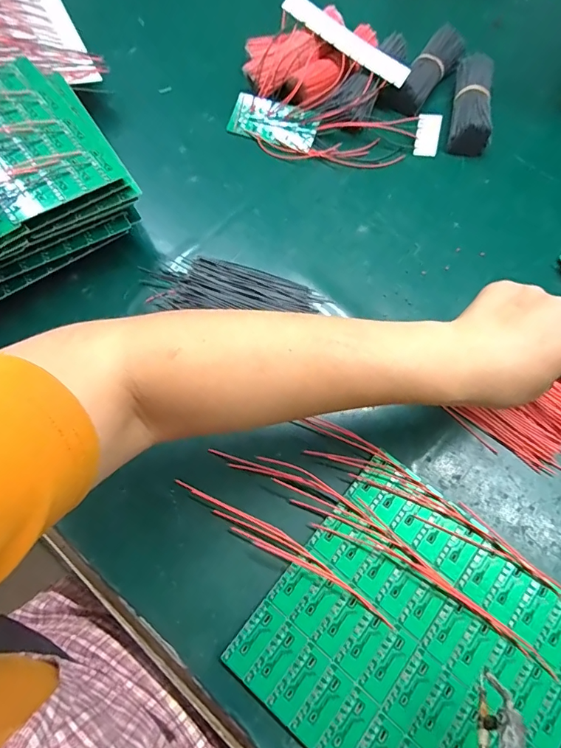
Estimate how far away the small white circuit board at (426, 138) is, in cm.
48.3
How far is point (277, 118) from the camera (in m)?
0.501
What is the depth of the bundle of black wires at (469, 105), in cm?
49.5
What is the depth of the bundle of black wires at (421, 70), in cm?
51.2
